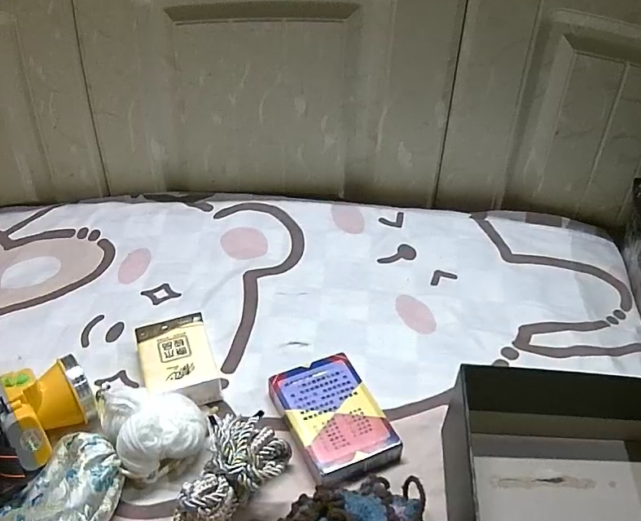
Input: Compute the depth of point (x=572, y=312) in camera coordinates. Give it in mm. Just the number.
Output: 500
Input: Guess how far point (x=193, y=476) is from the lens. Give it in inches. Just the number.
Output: 14.7
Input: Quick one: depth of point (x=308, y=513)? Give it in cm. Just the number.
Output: 28.9
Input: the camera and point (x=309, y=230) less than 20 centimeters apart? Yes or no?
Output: no
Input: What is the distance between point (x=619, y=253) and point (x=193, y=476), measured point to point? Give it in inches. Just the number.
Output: 18.1
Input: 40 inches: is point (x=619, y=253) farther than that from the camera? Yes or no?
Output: no
